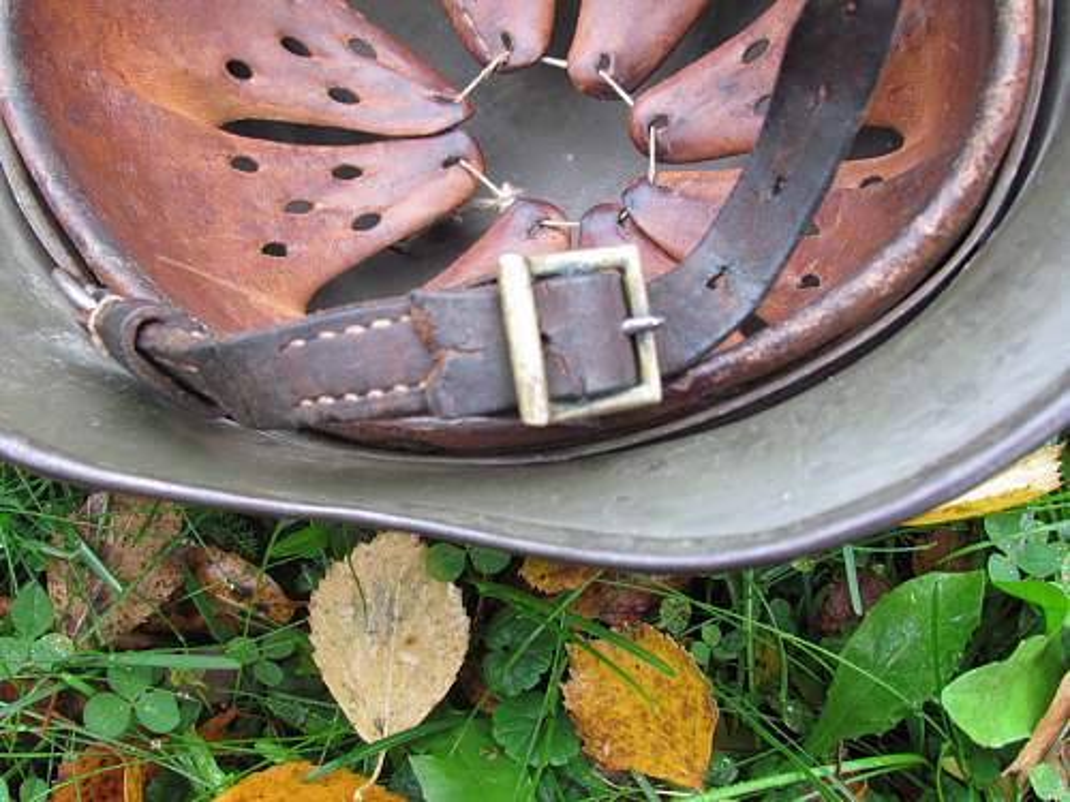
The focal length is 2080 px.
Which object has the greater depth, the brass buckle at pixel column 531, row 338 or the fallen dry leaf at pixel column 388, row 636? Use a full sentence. Of the brass buckle at pixel column 531, row 338 and the fallen dry leaf at pixel column 388, row 636, the camera is farther from the fallen dry leaf.
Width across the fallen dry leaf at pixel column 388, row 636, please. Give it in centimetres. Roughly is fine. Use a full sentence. A gripper closing on the fallen dry leaf at pixel column 388, row 636 needs an opening of about 4 cm.
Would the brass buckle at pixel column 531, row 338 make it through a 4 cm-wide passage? yes
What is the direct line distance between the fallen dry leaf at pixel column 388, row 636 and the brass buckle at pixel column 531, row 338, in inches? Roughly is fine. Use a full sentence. From the fallen dry leaf at pixel column 388, row 636 to the brass buckle at pixel column 531, row 338 it is 5 in.
